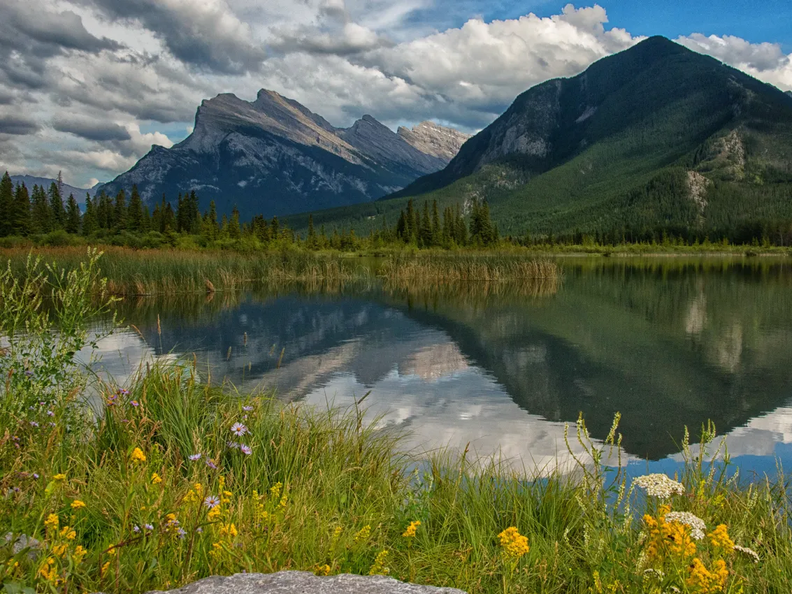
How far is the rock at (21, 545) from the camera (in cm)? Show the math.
Edges: (0, 540), (42, 548)
Actual span ≈ 20.7 cm
Apparent span = √((42 - 0)² + (548 - 540)²) = 43 px
Focal length ≈ 620 px
Depth = focal length × actual span / apparent span = 620 × 20.7 / 43 = 298.5 cm
